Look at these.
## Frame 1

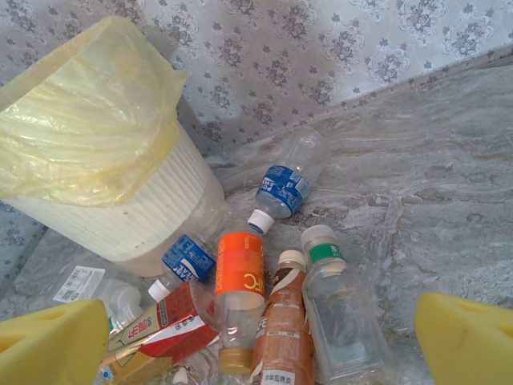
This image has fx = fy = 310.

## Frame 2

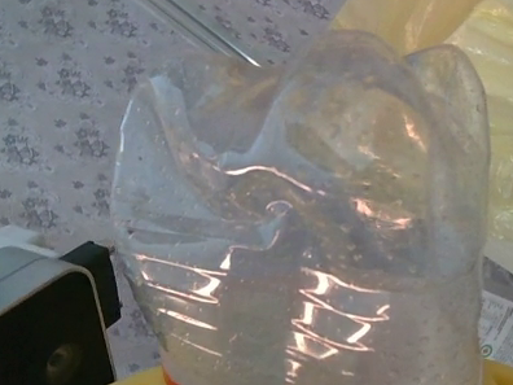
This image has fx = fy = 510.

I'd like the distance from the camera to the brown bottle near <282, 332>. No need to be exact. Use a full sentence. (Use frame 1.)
The z-distance from the camera to the brown bottle near <282, 332> is 29 cm.
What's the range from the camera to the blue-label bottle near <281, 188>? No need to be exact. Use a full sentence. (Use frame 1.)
The estimated depth of the blue-label bottle near <281, 188> from the camera is 41 cm.
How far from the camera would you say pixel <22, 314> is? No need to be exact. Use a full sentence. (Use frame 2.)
The camera sees pixel <22, 314> at a depth of 11 cm.
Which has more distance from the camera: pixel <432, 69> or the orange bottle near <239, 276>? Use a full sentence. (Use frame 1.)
Comparing how far the orange bottle near <239, 276> and pixel <432, 69> are from the camera, the farther is pixel <432, 69>.
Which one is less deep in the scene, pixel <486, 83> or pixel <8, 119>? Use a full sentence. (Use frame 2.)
Of the two, pixel <486, 83> and pixel <8, 119>, the one nearest the camera is pixel <486, 83>.
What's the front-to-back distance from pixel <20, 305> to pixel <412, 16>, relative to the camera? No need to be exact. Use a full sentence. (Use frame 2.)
Measured from the camera, pixel <412, 16> sits behind pixel <20, 305> by 32 cm.
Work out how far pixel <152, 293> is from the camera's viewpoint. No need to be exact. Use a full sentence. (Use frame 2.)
The z-distance from the camera to pixel <152, 293> is 8 cm.
